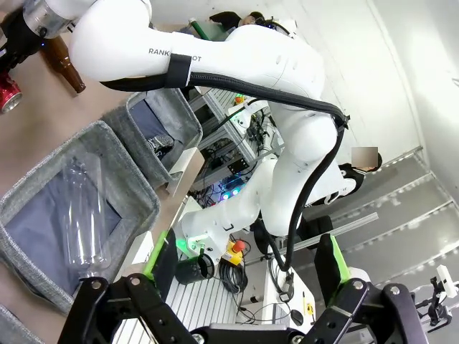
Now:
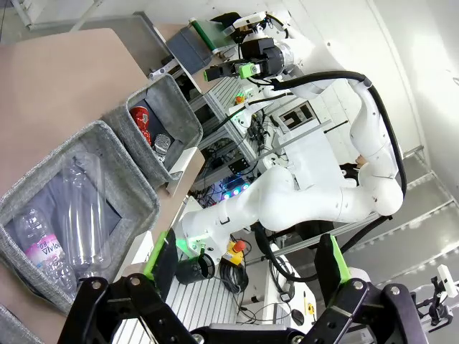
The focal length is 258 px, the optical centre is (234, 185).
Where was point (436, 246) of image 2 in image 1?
[435, 246]
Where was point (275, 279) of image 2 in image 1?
[275, 280]
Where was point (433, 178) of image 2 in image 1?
[432, 178]
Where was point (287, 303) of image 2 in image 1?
[287, 303]
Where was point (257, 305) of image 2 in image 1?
[257, 305]
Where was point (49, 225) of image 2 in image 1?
[48, 225]
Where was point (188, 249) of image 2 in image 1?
[187, 249]
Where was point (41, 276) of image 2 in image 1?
[41, 276]
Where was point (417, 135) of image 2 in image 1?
[416, 135]
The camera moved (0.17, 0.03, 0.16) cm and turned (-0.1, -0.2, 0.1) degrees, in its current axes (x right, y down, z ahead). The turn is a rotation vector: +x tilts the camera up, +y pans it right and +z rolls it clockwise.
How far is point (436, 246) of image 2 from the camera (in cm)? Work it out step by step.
Same point in image 1: (435, 246)
Lens distortion: too large to triangulate
Depth by eye ~ 208.9 cm
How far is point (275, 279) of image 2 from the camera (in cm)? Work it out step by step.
Same point in image 1: (275, 280)
Lens distortion: too large to triangulate
Depth by eye ~ 111.8 cm
